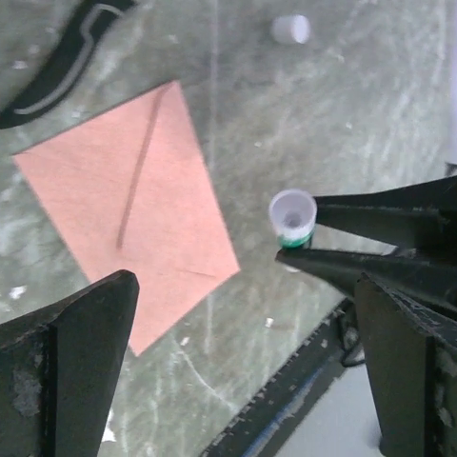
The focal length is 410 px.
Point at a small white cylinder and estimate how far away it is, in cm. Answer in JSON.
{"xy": [290, 30], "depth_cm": 30.6}
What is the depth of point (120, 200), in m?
0.260
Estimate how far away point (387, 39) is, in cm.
43.6
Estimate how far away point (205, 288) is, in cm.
33.6
